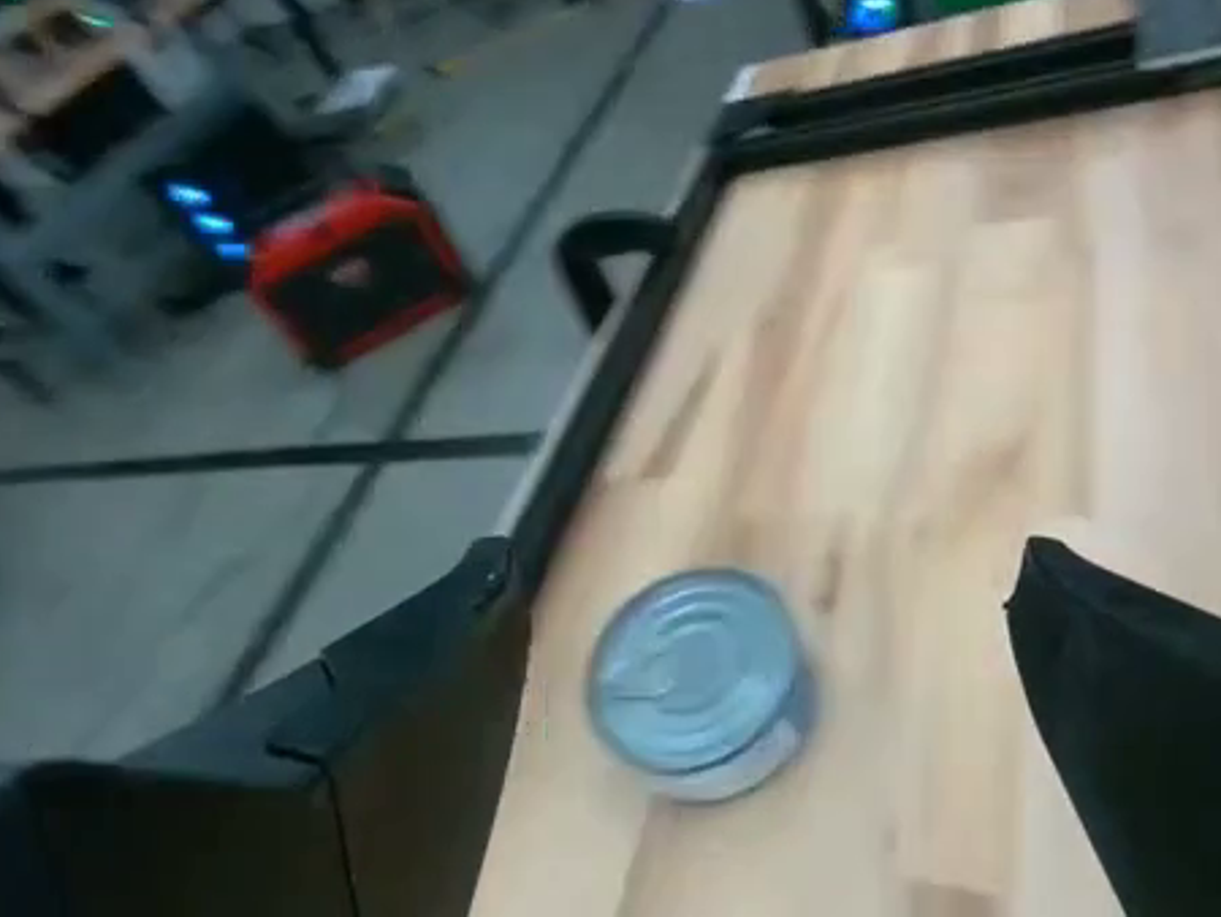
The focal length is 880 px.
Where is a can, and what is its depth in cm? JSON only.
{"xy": [698, 674], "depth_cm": 33.9}
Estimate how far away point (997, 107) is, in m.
0.583
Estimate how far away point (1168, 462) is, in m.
0.364
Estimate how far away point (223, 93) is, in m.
3.161
